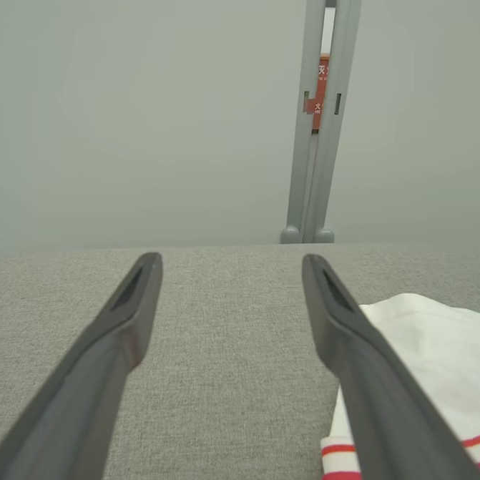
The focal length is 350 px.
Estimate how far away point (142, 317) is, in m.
0.084
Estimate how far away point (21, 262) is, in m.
0.384
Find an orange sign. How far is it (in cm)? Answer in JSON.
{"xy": [320, 90], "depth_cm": 60.3}
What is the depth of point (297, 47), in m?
0.568
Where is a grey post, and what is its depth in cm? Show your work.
Pixel: (317, 143)
Edges: (296, 118), (342, 123)
Size in the image = √((342 − 296)² + (123 − 118)²) = 46 px
Physical size ≈ 8.1 cm
Distance = focal length × physical size / size in the image = 350 × 8.1 / 46 = 61.6 cm
